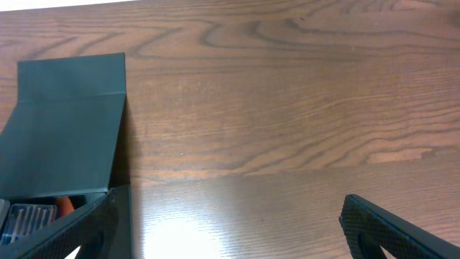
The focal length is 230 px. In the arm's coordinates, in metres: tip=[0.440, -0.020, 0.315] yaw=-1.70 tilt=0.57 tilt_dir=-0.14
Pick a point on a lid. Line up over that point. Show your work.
Lid: at (60, 134)
Where the gripper would land: (227, 173)
Error right in the picture: about -0.282 m
Error up in the picture: about 0.063 m
Picture right, in the arm's axes = (cos(yaw), sin(yaw)) = (cos(-1.70), sin(-1.70)) = (-0.129, -0.992)
Picture up, in the arm's axes = (-sin(yaw), cos(yaw)) = (0.992, -0.129)
Move = error right * picture right + error up * picture up = -0.282 * (-0.129, -0.992) + 0.063 * (0.992, -0.129) = (0.099, 0.272) m
Goal = tip + move = (0.440, -0.020) + (0.099, 0.272) = (0.539, 0.252) m
Length of the move = sqrt(0.099^2 + 0.272^2) = 0.289 m
Lined up to begin with (within 0.02 m)? 0.289 >= 0.02, so no
